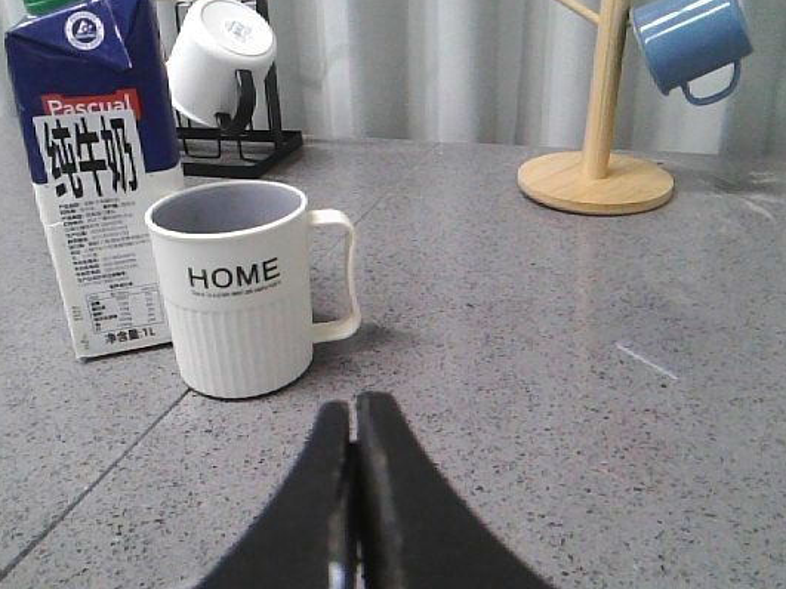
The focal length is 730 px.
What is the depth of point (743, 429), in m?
0.347
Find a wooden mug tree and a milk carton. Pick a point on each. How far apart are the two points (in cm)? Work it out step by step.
Wooden mug tree: pixel (591, 181), depth ~ 62.8 cm
Milk carton: pixel (85, 55), depth ~ 36.9 cm
Gap across the image ~ 34.4 cm
Depth gap = 62.8 - 36.9 = 25.9 cm
Distance = sqrt(gap across the image**2 + depth gap**2) = sqrt(34.4**2 + 25.9**2) = 43.1 cm
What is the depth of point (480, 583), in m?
0.066
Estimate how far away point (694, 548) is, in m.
0.287
